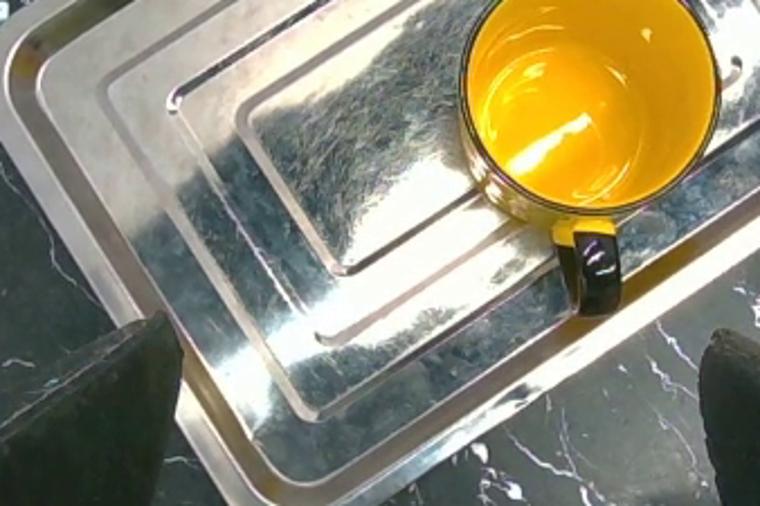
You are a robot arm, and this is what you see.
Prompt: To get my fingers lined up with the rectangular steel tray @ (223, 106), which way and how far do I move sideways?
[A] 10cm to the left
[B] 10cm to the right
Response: A

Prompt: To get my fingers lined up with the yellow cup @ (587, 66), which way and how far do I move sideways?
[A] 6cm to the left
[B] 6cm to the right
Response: B

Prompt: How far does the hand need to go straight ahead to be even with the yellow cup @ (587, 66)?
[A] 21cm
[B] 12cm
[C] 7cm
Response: A

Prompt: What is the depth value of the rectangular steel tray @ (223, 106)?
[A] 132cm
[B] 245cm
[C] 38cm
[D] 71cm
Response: C

